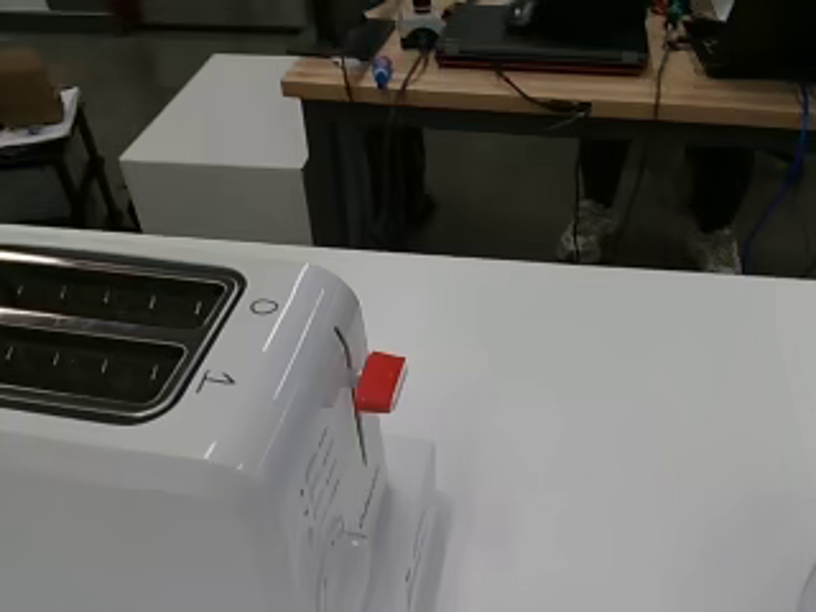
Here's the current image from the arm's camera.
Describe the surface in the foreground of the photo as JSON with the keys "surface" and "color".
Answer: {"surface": "smooth tabletop", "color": "white"}
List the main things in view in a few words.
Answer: Toaster, white table, wooden-topped desk, laptop, cables, white box-like unit
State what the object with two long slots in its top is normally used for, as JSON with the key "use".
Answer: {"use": "toasting slices of bread"}
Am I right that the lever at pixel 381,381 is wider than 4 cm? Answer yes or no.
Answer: No
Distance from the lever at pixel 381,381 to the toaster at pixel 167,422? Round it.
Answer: It comes to 11 cm.
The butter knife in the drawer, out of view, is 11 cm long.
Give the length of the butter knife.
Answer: 11 cm
